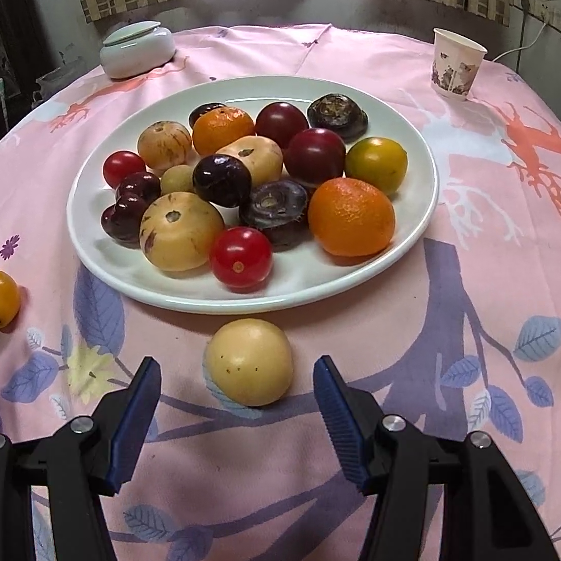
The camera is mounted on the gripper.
### Relative to the cloth seen at (448, 316), how far left/right, up/down and forward/back is the white plate seen at (306, 275), using the camera's directions?
left 76 mm, up 22 mm, forward 20 mm

### Starting at the pale fruit seen at (249, 360) in the picture, would you move down or up to reach the white plate seen at (306, 275)?
up

### In the robot's view, is the pale fruit seen at (249, 360) narrower than 80 mm? True or false?
true

### Where the pale fruit seen at (249, 360) is the reference, is the cloth seen at (448, 316) right or left of it in the photo?
right

